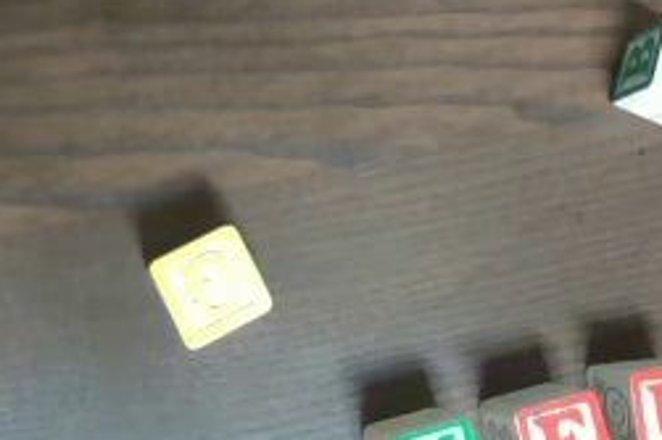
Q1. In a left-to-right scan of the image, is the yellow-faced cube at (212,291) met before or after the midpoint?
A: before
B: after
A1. A

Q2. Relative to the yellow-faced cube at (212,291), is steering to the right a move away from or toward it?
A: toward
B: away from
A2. B

